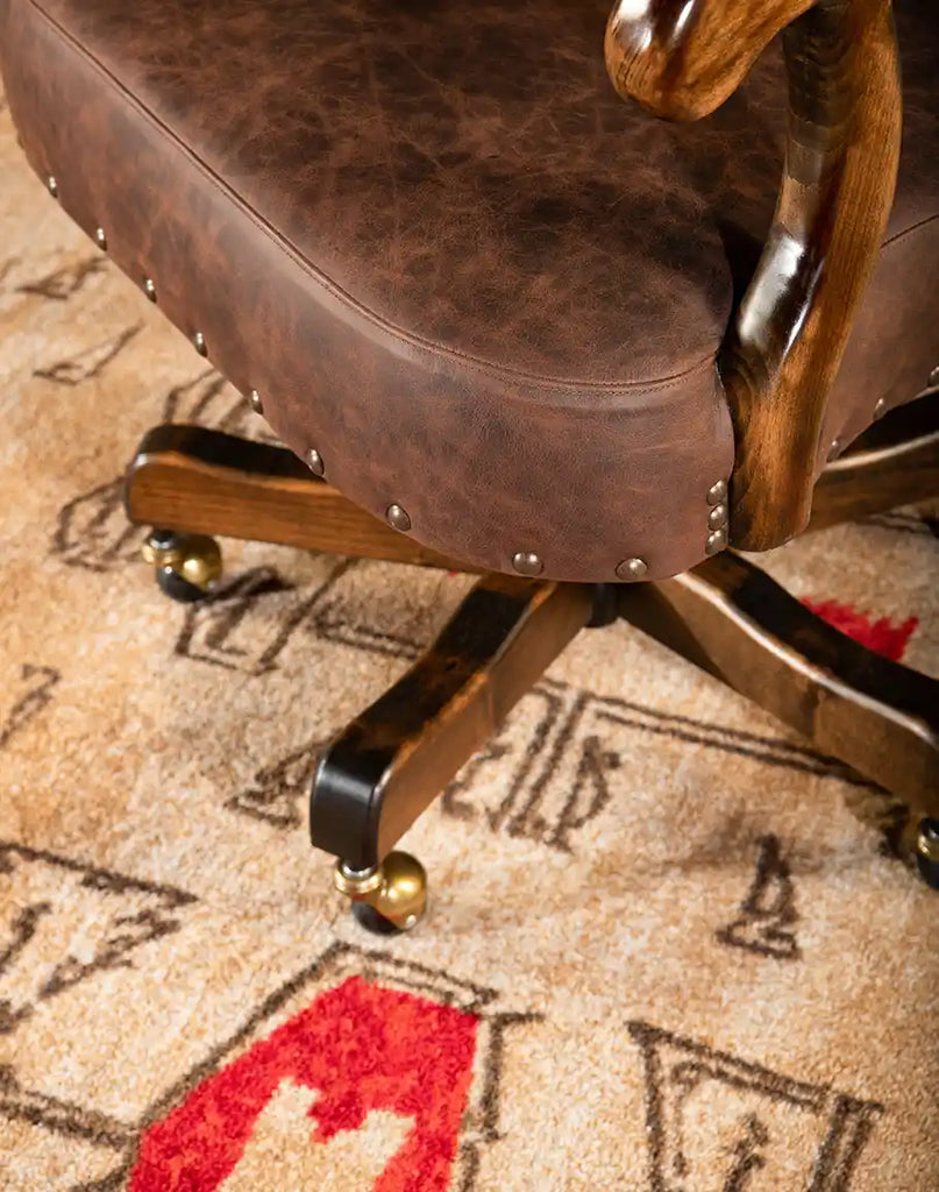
viewer distance to the black caster wheel at pixel (184, 563) = 1.60 meters
camera-to-dark stained wood leg at pixel (254, 498) distance = 1.52 meters
Distance (the wooden chair leg at pixel (434, 729), the surface at (525, 548)) = 0.21 meters
distance the black caster wheel at pixel (184, 563) to the caster wheel fork at pixel (385, 893) = 0.33 meters
